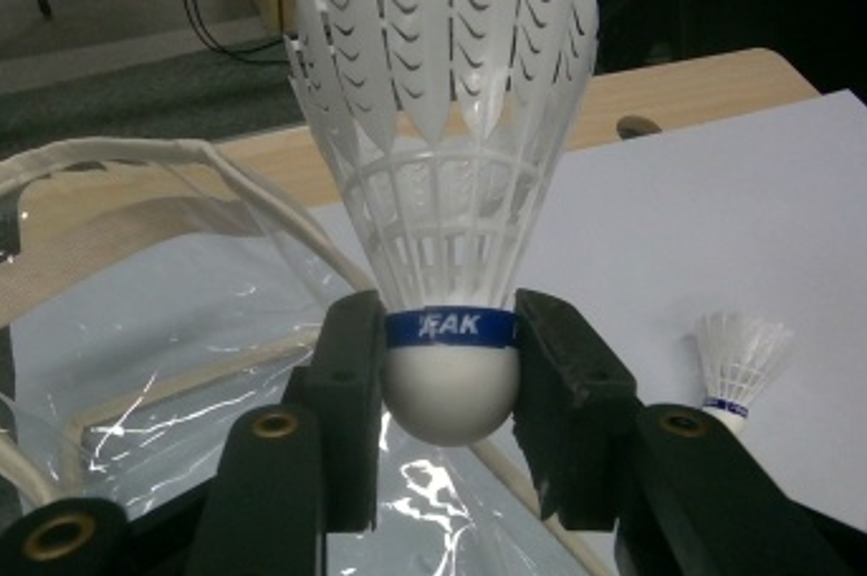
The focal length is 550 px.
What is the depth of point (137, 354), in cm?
34.3
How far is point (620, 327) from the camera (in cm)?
39.9
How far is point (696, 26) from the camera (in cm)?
136.1
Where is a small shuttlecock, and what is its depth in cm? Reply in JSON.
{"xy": [739, 365], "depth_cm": 35.3}
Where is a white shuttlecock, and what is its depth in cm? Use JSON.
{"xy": [446, 152], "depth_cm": 7.3}
